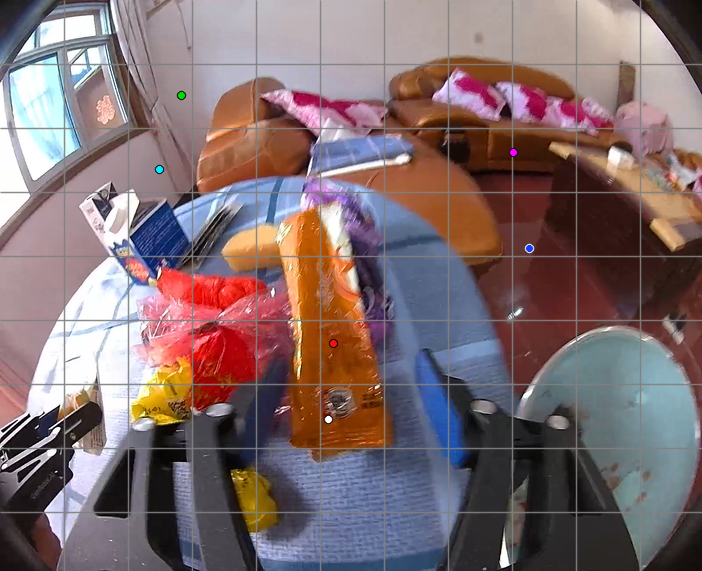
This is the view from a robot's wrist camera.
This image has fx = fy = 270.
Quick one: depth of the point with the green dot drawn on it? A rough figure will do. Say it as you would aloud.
one hundred sixty-one centimetres
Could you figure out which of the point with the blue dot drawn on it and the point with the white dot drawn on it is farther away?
the point with the blue dot drawn on it
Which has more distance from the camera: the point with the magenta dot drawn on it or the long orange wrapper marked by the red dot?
the point with the magenta dot drawn on it
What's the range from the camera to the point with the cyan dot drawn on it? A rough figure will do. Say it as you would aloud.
one hundred seventy-two centimetres
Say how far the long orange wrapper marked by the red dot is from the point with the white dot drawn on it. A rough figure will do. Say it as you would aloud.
four centimetres
